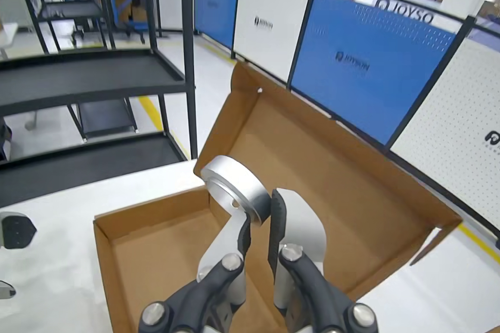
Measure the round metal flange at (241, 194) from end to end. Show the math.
Real span ≈ 4.5 cm
Endpoints: (209, 162), (266, 219)
Apparent span = √((266 - 209)² + (219 - 162)²) = 81 px
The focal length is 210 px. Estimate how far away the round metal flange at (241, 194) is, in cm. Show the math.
Distance from the camera = focal length · real span / apparent span = 210 · 4.5 / 81 = 11.7 cm
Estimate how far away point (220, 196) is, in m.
0.128
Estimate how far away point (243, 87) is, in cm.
30.0
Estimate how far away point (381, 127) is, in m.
1.644
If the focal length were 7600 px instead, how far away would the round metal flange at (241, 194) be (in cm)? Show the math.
Distance from the camera = focal length · real span / apparent span = 7600 · 4.5 / 81 = 422.2 cm
